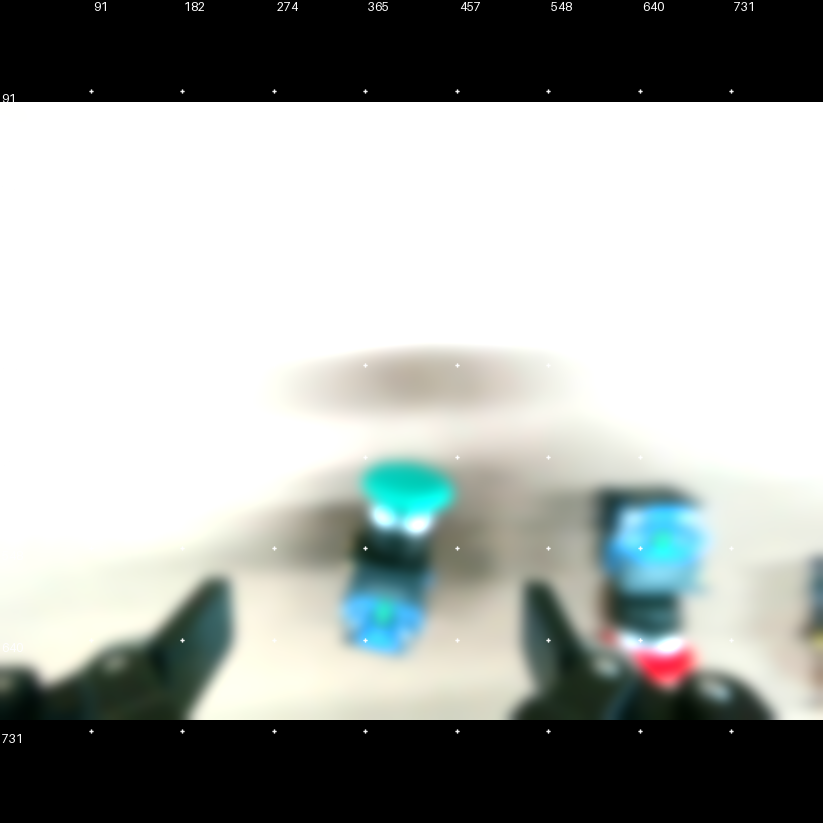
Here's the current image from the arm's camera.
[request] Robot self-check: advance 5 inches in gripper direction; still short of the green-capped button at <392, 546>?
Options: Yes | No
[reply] No
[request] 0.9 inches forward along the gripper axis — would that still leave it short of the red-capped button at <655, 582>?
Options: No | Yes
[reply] Yes
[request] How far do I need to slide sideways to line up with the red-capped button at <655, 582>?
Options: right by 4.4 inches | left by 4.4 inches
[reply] right by 4.4 inches
